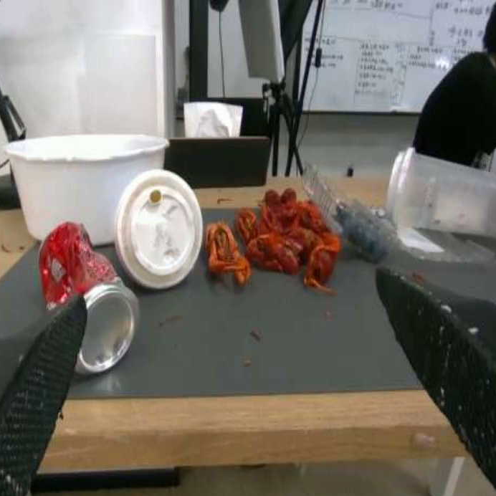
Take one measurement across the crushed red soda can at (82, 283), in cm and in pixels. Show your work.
Real size ≈ 12.6 cm
Edges: (57, 227), (118, 360)
Size in the image = √((118 - 57)² + (360 - 227)²) = 146 px
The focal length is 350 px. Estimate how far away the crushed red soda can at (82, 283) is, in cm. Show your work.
Depth = focal length · real size / size in the image = 350 · 12.6 / 146 = 30.2 cm
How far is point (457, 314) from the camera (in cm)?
8.5
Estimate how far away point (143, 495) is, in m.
1.120
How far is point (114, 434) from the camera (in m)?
0.214
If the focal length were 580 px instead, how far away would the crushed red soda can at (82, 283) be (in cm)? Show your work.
Depth = focal length · real size / size in the image = 580 · 12.6 / 146 = 50.1 cm
